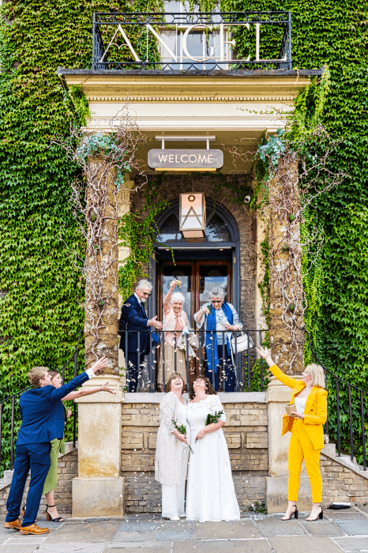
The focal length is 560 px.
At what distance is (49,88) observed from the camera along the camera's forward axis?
29.6 ft

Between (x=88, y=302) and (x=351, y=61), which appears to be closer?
(x=88, y=302)

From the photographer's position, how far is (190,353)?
792 centimetres

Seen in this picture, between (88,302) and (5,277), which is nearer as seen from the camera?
(88,302)

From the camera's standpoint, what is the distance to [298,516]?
6195 mm

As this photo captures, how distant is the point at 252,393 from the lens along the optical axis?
715cm

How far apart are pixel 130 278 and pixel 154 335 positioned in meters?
0.99

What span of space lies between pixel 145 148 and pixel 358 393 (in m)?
4.84

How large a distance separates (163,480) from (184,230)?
11.8 feet

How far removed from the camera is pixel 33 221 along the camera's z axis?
8750 mm

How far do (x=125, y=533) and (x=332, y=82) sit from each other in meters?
6.98

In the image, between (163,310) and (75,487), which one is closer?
(75,487)

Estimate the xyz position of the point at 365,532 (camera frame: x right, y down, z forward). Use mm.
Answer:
(1769, 2502, 5449)

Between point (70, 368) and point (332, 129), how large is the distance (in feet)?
18.0

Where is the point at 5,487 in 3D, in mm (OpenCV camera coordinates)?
(-2211, 2601, 6898)

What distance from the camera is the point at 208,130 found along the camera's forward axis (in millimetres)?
7691

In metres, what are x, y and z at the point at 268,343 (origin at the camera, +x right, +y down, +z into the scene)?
(1.16, 0.92, 7.68)

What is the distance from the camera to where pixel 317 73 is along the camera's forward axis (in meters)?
7.39

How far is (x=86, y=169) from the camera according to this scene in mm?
7699

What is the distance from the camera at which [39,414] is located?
5863mm

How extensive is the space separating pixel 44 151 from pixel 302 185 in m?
4.09
